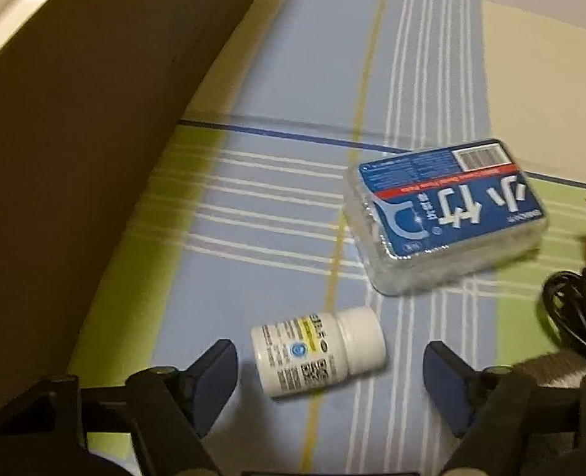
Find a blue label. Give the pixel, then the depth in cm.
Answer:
(445, 215), 18.1 cm

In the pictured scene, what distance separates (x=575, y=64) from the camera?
0.272 meters

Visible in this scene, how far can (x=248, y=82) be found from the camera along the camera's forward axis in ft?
0.850

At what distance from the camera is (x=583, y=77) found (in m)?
0.266

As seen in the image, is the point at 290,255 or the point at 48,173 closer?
the point at 48,173

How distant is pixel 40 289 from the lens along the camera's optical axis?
5.98 inches

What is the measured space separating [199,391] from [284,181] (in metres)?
0.131

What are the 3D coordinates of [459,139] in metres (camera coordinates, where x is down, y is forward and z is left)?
(-0.054, 0.237, -0.090)

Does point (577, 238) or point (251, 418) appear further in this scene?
point (577, 238)

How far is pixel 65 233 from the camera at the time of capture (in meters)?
0.162

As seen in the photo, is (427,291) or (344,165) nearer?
(427,291)

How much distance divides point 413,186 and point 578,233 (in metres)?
0.102

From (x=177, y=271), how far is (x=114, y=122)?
7.1 cm

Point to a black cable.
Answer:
(584,324)

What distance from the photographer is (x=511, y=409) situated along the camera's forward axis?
0.076 meters

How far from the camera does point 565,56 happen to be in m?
0.276

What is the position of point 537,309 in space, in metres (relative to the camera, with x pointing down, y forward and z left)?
(0.033, 0.189, -0.112)

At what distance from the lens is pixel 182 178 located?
22.7 cm

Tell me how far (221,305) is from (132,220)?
6.5 cm

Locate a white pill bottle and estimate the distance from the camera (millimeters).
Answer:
(317, 351), 157 millimeters
